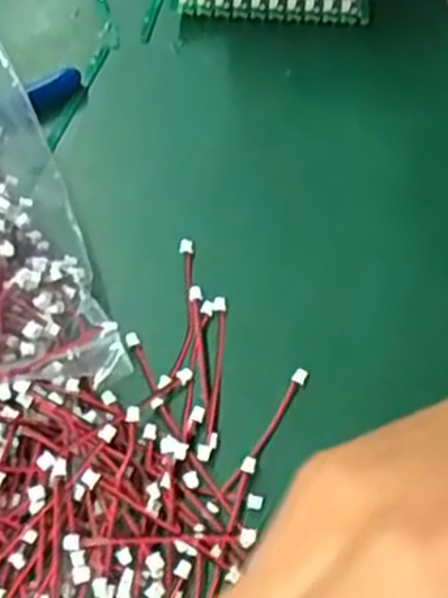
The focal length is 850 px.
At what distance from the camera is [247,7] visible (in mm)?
348

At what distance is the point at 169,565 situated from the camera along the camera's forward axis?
0.880 feet

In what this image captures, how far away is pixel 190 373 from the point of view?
0.294 m

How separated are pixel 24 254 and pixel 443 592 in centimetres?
19.6

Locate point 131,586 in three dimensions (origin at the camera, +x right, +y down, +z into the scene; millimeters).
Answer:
(-28, 87, 265)

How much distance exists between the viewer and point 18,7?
36.8 cm

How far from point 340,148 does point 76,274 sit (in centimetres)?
11.6

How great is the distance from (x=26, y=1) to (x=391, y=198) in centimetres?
18.0

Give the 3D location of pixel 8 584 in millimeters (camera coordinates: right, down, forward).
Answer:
(-64, 85, 265)

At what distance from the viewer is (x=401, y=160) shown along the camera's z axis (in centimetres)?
33.2

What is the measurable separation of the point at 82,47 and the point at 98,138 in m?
0.043

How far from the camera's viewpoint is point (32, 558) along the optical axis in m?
0.267

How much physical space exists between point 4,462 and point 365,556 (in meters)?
0.148

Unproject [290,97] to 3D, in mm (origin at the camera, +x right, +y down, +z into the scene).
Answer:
(27, -82, 342)

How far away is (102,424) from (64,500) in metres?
0.026

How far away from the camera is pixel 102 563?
0.875 feet

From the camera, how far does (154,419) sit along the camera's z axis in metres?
0.287

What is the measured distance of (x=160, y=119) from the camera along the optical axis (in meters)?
0.346
